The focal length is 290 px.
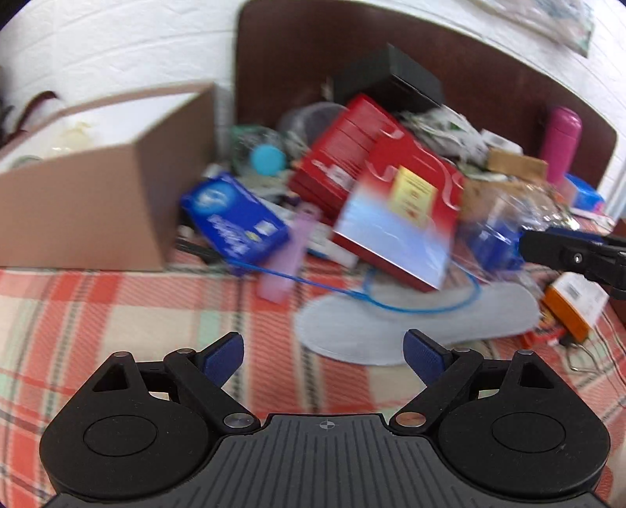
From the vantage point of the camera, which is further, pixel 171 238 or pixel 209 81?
pixel 209 81

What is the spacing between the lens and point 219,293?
0.741ft

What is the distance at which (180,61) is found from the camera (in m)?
0.304

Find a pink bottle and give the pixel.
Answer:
[562,145]

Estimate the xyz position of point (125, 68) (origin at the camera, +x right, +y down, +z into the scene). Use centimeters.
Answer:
(-29.8, -29.4, 28.4)

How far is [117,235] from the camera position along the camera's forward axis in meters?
0.194

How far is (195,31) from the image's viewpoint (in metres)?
0.277

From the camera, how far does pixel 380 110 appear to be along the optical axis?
0.286 metres

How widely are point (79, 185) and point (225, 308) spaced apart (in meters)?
0.156

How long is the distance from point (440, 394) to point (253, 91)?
1.359ft

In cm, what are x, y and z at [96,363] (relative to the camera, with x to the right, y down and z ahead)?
(-17.0, 7.3, 15.8)

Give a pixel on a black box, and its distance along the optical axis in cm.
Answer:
(395, 82), 25.2 cm

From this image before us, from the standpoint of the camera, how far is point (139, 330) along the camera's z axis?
0.187 metres

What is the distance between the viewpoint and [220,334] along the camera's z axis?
20.0 centimetres

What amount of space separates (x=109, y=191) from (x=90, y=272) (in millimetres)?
101

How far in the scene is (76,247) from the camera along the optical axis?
19.3cm

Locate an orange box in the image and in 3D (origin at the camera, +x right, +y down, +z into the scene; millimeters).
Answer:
(571, 301), at (250, 37, 215)

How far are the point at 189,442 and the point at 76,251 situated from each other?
0.838 ft

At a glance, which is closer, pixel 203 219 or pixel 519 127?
pixel 203 219

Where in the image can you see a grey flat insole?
(411, 324)

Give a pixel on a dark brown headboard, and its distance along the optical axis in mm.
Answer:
(470, 59), 323 mm

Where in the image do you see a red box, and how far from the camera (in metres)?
[395, 219], 0.235 metres

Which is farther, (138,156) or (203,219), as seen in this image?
(203,219)
